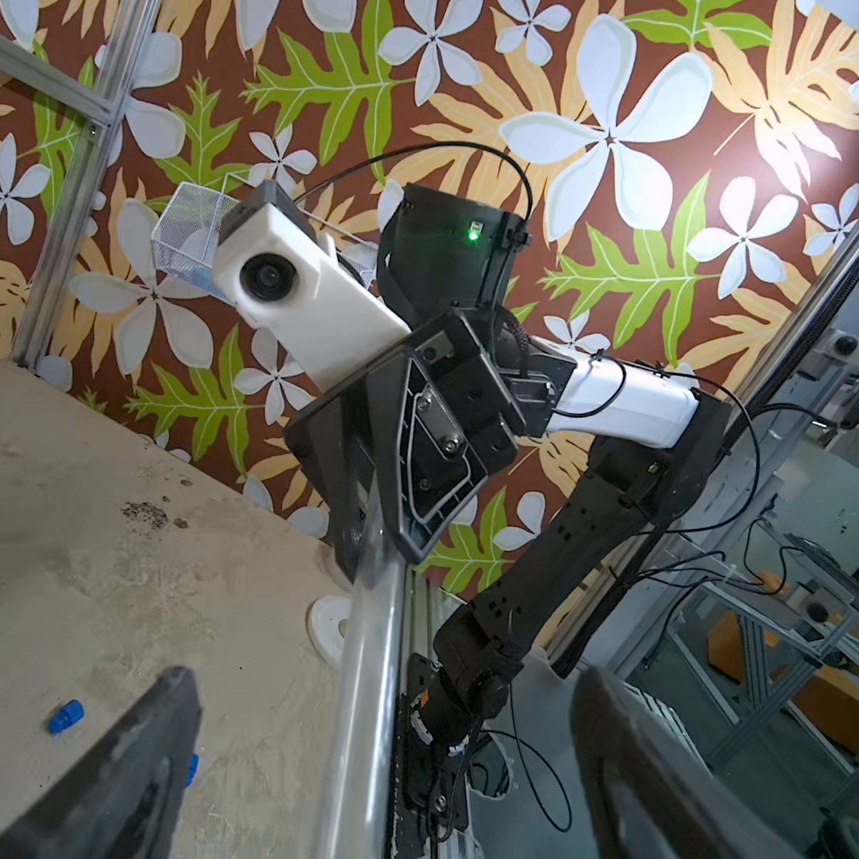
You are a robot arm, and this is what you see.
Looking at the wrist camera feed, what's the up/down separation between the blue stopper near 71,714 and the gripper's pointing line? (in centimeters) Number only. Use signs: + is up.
-27.0
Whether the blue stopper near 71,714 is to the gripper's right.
no
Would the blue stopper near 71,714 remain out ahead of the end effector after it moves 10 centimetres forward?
yes
